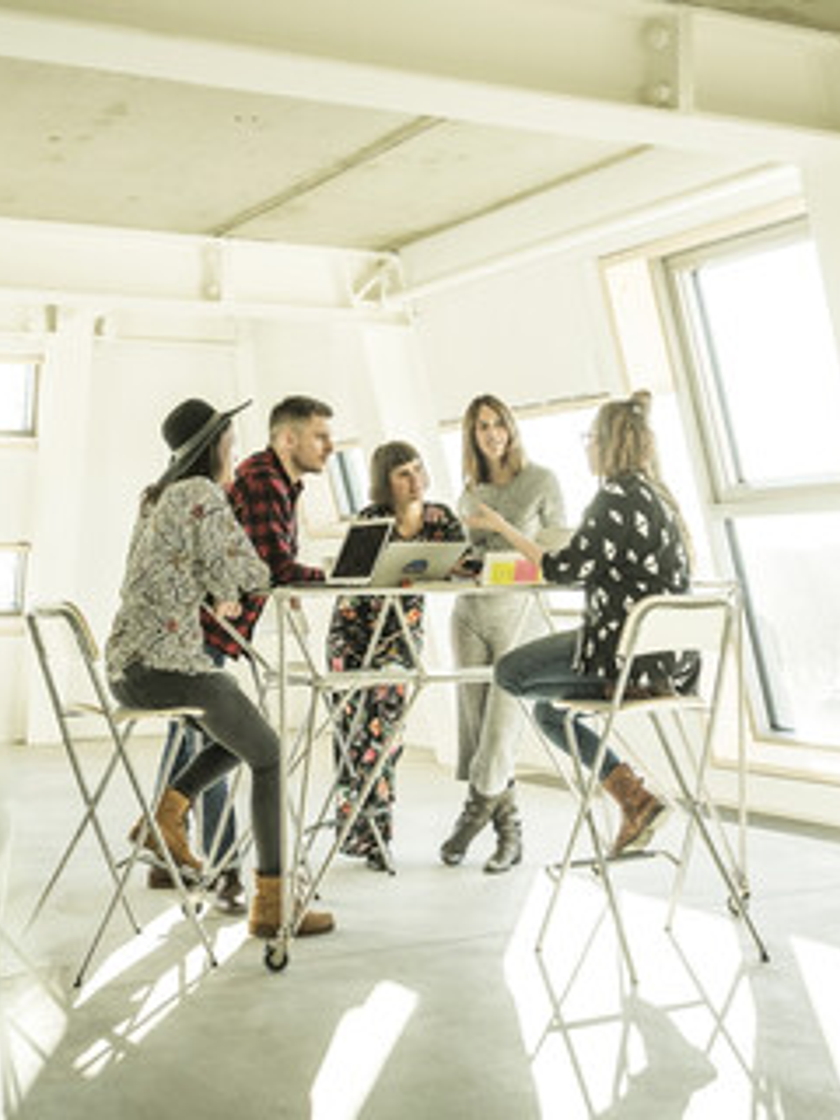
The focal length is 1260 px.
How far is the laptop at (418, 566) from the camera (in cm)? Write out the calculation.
Edges: (375, 563), (463, 563)
True span ≈ 25.5 cm
Span in the image = 463 − 375 = 88 px
Distance from the camera = focal length × true span ÷ span in the image = 1260 × 25.5 ÷ 88 = 365.1 cm
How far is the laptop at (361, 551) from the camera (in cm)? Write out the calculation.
Edges: (375, 518), (346, 585)
True span ≈ 21.0 cm
Span in the image = √((375 − 346)² + (585 − 518)²) = 73 px
Distance from the camera = focal length × true span ÷ span in the image = 1260 × 21.0 ÷ 73 = 362.5 cm
